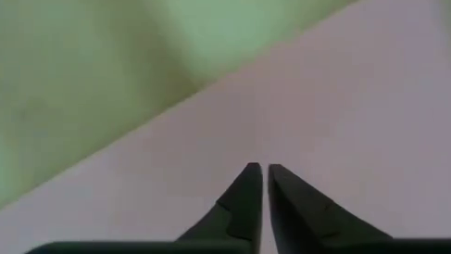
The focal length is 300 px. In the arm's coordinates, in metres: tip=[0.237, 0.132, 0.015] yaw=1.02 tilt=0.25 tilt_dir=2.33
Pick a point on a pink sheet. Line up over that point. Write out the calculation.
Pink sheet: at (361, 98)
Spot straight below the gripper: (261, 162)
Offset right in the picture ≈ 0.044 m
Offset up in the picture ≈ 0.028 m
Picture right, in the arm's axes = (cos(yaw), sin(yaw)) = (cos(1.02), sin(1.02)) = (0.523, 0.852)
Picture up, in the arm's axes = (-sin(yaw), cos(yaw)) = (-0.852, 0.523)
Move = offset right × picture right + offset up × picture up = 0.044 × (0.523, 0.852) + 0.028 × (-0.852, 0.523) = (-0.001, 0.052) m
New position = tip + move = (0.237, 0.132) + (-0.001, 0.052) = (0.236, 0.184) m
Distance to move = √((-0.001)² + 0.052²) = 0.052 m
Lined up already (within 0.02 m)? 0.052 ≥ 0.02, so no
